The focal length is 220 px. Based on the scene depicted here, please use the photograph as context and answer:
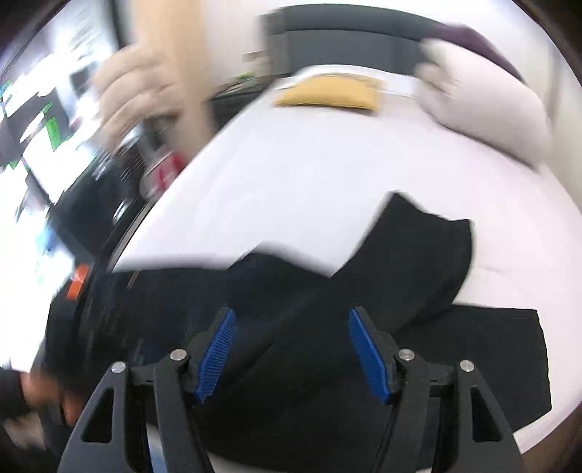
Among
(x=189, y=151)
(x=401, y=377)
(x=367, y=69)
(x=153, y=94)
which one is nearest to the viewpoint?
(x=401, y=377)

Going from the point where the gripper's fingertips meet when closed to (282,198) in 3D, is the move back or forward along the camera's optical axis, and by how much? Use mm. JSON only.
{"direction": "forward", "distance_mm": 309}

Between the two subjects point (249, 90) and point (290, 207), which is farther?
point (249, 90)

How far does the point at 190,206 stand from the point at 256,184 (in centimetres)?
15.1

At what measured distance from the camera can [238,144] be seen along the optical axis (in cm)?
60.9

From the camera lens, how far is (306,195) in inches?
17.38

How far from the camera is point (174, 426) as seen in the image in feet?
0.135

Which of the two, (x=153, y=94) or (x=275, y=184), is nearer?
(x=275, y=184)

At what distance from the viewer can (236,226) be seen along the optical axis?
39.7 cm

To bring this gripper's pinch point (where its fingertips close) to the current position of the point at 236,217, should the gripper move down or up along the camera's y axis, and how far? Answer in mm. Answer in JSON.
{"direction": "up", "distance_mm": 102}

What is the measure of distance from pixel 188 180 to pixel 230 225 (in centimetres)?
22.7

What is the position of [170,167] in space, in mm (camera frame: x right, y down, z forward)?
(-818, -563, 1283)

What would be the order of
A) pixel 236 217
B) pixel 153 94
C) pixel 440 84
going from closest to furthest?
pixel 236 217
pixel 440 84
pixel 153 94

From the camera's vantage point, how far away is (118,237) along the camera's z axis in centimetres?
115.1

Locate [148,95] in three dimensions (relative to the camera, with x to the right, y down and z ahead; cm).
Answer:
(-76.6, -83.8, 80.6)

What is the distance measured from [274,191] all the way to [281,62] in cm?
160.7

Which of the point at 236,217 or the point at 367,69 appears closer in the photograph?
the point at 236,217

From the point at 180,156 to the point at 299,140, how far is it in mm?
1203

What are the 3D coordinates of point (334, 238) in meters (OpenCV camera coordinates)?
(0.071, -0.023, 0.370)

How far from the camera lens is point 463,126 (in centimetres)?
60.0

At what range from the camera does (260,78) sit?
1.470 m

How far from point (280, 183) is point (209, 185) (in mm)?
167

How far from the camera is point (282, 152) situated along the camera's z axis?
1.816 ft

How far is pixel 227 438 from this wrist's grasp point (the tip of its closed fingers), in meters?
0.134

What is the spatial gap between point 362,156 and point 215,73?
73.91 inches

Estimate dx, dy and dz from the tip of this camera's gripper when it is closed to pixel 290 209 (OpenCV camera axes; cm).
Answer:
(-0.4, -11.7, 29.0)

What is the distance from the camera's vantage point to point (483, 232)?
0.352 m
